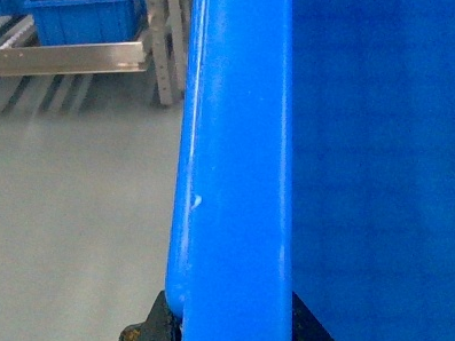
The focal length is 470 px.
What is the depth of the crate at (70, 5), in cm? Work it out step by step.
Real size ≈ 39.3 cm
Endpoints: (28, 8), (143, 2)
Size in pixels = √((143 − 28)² + (8 − 2)²) = 115 px
Distance = focal length × real size ÷ size in pixels = 470 × 39.3 ÷ 115 = 160.6 cm
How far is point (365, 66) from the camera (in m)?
0.250
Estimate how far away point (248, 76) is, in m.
0.077
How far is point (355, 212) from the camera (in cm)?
22.6
